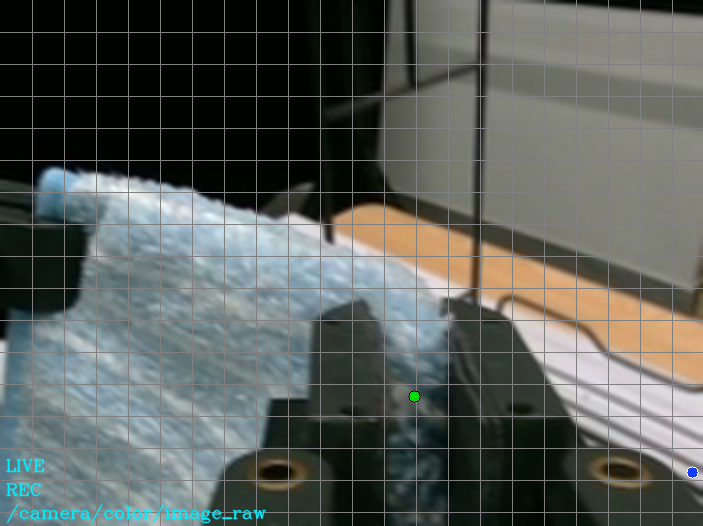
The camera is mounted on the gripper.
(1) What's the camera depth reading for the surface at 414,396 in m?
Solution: Approximately 0.099 m
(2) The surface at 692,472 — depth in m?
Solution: Approximately 0.358 m
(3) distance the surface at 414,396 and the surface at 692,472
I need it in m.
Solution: Approximately 0.321 m
